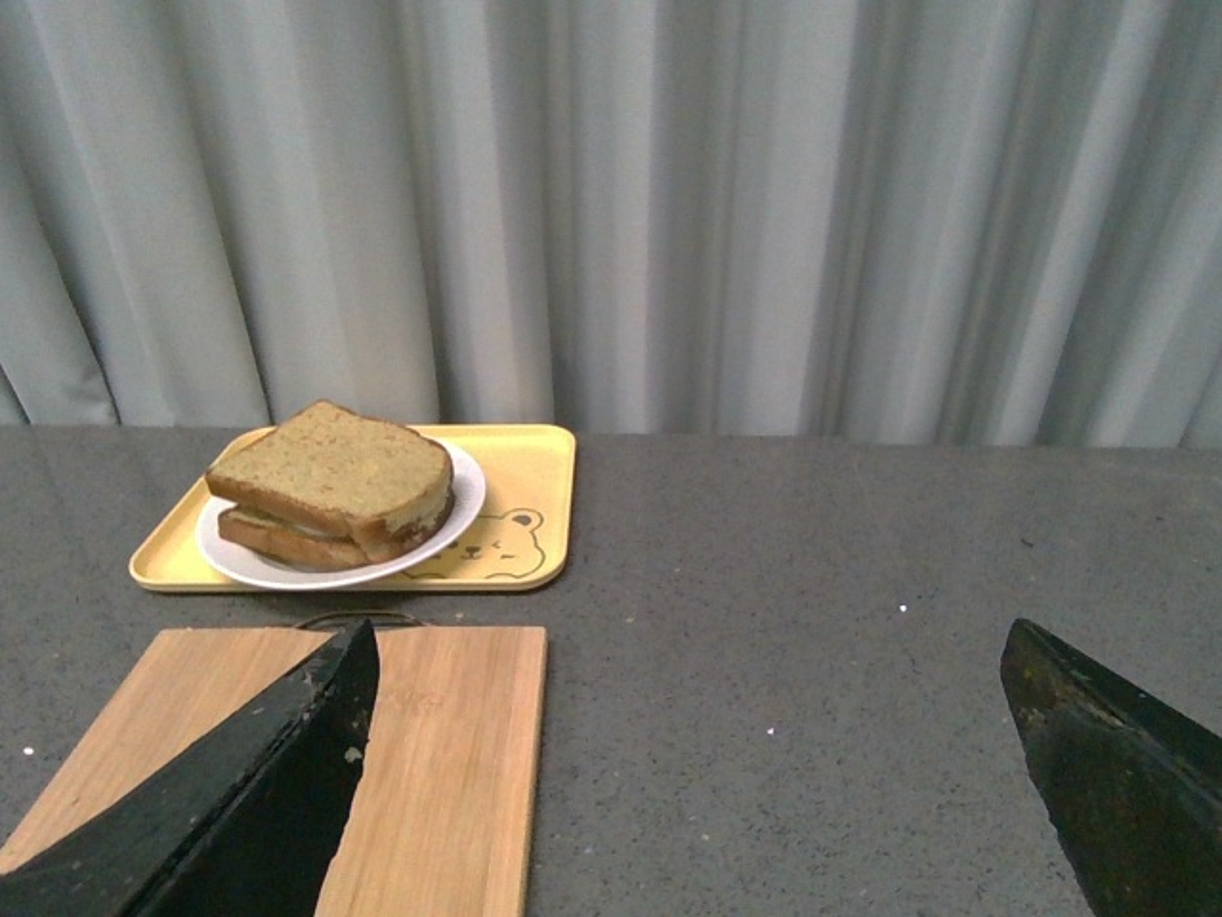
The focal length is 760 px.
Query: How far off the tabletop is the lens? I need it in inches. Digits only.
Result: 13.2
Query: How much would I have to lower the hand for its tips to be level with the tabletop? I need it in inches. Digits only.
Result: 10.5
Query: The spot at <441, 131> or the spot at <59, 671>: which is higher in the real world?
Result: spot at <441, 131>
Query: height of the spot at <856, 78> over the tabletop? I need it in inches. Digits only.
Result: 12.1
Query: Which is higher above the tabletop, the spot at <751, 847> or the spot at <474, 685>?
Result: spot at <474, 685>
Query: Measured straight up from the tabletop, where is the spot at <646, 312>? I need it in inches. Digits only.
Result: 4.8
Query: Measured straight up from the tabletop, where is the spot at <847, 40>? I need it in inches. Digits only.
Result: 13.1
